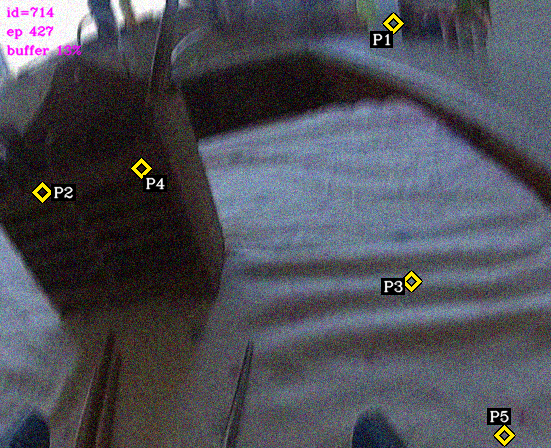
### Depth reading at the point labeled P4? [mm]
216 millimetres.

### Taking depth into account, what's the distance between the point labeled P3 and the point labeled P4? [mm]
180 millimetres.

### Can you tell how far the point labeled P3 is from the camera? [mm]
239 millimetres.

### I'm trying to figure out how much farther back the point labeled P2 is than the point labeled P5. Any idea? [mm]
82 millimetres.

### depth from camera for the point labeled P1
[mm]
1085 millimetres.

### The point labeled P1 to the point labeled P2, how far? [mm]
1196 millimetres.

